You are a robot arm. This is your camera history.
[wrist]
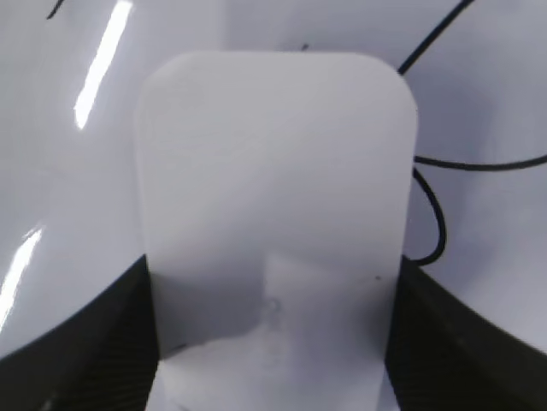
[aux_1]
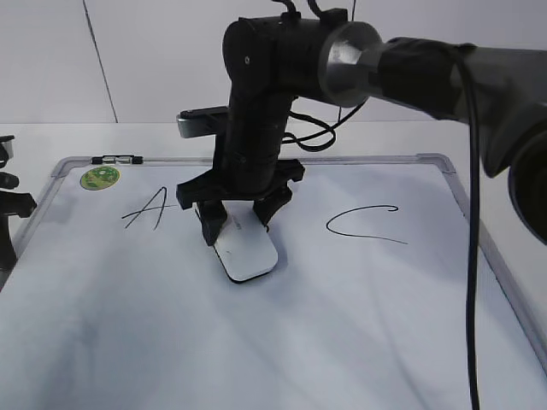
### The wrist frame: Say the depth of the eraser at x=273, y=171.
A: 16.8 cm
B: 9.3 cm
B: 9.3 cm

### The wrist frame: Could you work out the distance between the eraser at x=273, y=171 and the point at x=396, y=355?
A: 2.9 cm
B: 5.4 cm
B: 5.4 cm

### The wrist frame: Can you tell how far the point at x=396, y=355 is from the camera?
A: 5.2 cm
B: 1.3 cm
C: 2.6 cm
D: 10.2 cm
D: 10.2 cm

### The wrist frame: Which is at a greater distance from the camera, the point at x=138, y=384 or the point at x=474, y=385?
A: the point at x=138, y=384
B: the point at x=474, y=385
A: the point at x=138, y=384

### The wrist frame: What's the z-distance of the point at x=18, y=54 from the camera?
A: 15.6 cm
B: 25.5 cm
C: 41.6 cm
A: 15.6 cm

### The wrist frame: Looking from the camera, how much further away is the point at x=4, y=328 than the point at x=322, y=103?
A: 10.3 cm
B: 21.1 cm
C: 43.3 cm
A: 10.3 cm

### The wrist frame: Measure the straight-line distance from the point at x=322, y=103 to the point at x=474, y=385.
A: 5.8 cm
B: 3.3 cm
A: 5.8 cm

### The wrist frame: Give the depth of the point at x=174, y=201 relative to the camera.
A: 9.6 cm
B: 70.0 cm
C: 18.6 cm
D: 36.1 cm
A: 9.6 cm

